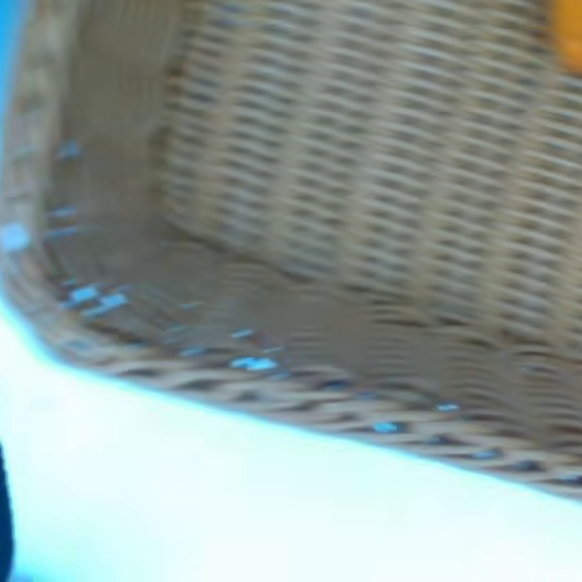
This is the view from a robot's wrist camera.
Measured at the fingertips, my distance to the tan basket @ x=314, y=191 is sixteen centimetres.
